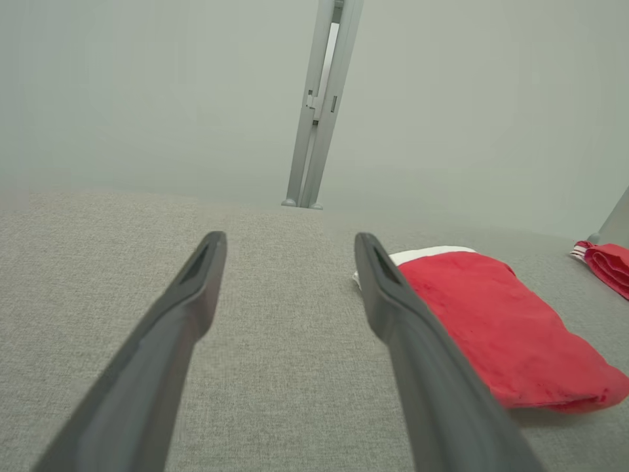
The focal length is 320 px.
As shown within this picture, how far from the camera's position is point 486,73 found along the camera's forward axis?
29.00 inches

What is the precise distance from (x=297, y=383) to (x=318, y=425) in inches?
1.21

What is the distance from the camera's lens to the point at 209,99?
65.9 cm

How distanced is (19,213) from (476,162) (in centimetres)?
93.6

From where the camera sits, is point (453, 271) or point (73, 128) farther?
point (73, 128)

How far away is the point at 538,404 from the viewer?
21.8 cm

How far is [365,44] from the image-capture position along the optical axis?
65.6cm

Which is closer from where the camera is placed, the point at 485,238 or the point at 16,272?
the point at 16,272

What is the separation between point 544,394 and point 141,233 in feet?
1.233

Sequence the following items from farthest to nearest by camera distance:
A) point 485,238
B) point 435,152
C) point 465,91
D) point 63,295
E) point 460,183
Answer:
point 460,183 → point 435,152 → point 465,91 → point 485,238 → point 63,295

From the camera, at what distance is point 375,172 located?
81.6 centimetres

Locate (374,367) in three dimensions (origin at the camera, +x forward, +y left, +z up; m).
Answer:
(0.255, -0.046, -0.101)

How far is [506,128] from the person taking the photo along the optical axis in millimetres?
821

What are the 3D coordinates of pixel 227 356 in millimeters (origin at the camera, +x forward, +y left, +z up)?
(233, 65, -89)

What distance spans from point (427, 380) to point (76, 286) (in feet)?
0.963

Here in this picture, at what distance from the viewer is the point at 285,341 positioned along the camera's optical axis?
25.6 cm

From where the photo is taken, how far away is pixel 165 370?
6.3 centimetres

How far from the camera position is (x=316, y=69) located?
2.214 feet

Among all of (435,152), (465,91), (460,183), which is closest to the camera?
(465,91)

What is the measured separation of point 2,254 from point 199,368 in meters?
0.231

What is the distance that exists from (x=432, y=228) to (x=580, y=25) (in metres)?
0.641

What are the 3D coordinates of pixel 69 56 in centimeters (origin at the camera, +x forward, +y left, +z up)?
(56.0, 48.5, 35.9)

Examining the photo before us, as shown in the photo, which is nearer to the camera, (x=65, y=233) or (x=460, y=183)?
(x=65, y=233)
